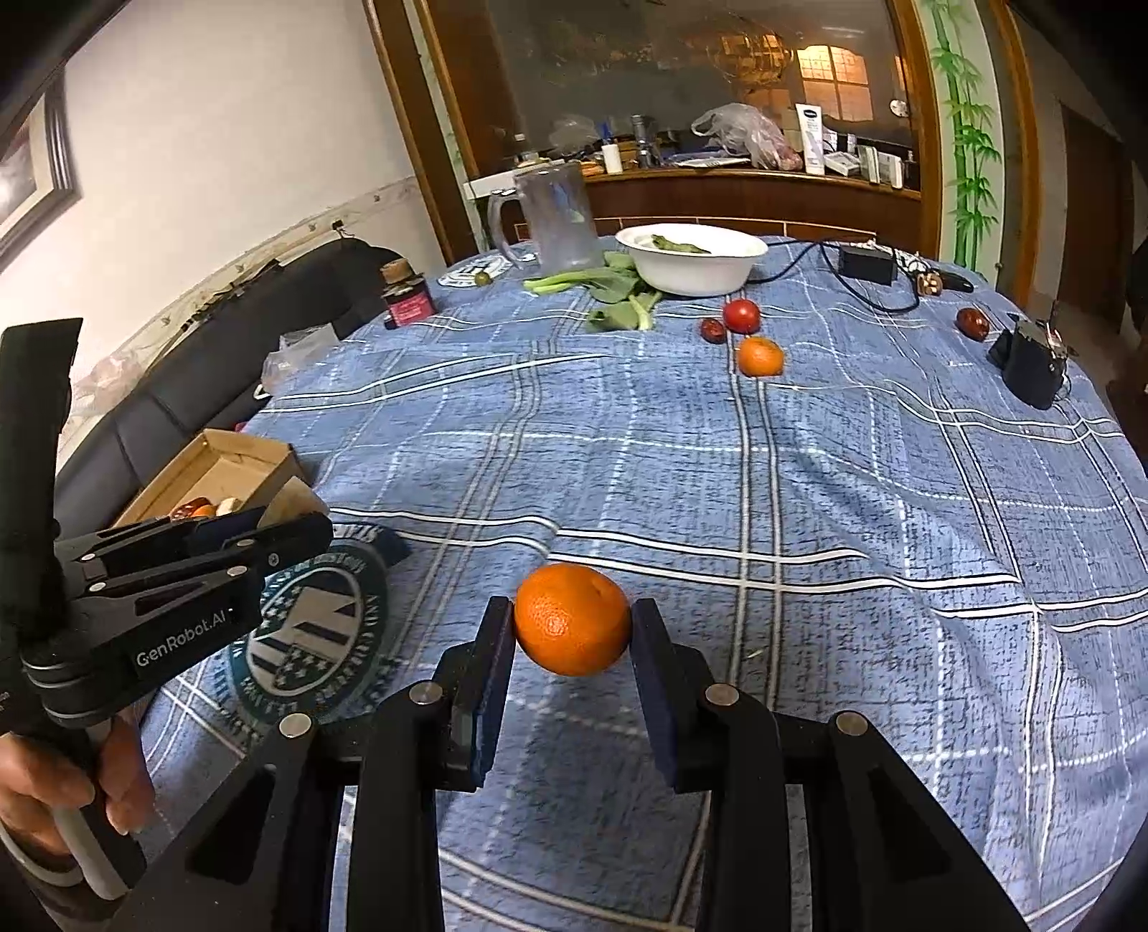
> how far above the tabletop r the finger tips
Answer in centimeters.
4.8
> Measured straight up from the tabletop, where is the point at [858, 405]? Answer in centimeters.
2.2
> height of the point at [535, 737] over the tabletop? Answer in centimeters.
0.0
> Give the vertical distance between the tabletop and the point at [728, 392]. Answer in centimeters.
2.4
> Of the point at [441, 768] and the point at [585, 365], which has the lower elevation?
point at [585, 365]
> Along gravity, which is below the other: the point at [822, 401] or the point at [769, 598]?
point at [769, 598]
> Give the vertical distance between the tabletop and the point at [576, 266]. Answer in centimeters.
2.0
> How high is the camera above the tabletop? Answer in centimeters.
16.4
